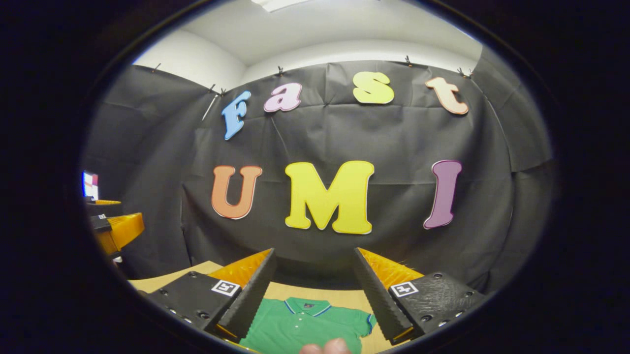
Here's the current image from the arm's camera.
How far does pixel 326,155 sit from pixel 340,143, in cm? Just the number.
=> 8.1
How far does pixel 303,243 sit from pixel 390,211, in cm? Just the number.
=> 36.5
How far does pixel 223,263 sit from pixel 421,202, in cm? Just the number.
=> 103.0
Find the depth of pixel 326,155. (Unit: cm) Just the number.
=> 63.4
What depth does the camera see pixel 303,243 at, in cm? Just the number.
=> 59.2
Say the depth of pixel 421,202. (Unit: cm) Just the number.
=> 49.4
